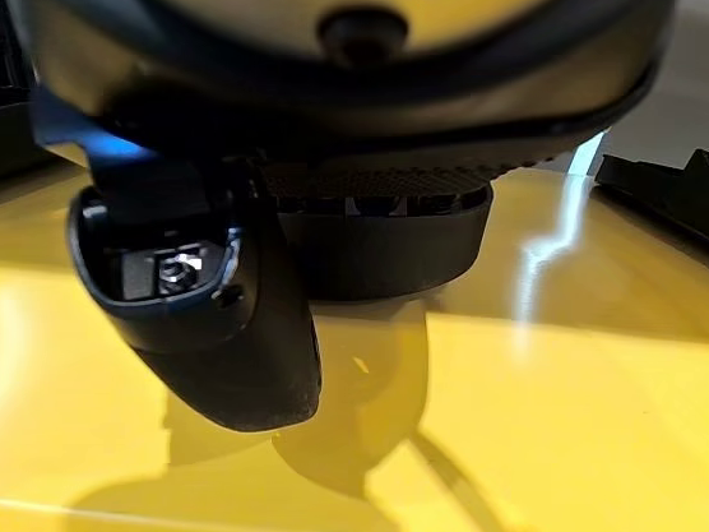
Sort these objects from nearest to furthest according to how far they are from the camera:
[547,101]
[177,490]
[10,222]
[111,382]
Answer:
[547,101] < [177,490] < [111,382] < [10,222]

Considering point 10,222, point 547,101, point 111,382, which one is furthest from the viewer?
point 10,222

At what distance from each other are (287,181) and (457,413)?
83mm

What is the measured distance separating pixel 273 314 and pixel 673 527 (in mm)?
108

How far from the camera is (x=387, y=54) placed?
48 millimetres

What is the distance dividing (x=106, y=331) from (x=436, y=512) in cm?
11.0

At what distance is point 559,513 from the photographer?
0.090m

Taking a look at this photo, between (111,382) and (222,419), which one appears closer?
(222,419)

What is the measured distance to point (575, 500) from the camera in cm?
9.3

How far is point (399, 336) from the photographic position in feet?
0.458

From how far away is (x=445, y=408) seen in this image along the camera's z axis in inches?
4.43

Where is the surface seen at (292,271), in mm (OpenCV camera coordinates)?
(-11, 1, 71)

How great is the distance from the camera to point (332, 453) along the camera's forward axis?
9.7cm

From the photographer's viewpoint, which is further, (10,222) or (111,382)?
(10,222)

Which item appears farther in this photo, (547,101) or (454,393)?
(454,393)

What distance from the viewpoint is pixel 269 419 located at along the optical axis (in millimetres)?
73

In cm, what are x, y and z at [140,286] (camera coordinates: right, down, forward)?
(-3.1, 0.3, 5.5)

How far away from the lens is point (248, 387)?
6.6 cm

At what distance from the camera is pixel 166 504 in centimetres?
7.6

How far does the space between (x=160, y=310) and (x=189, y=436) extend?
52mm

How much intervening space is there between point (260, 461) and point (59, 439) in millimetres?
48

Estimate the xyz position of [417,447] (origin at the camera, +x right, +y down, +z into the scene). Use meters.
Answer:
(0.017, 0.048, 0.100)
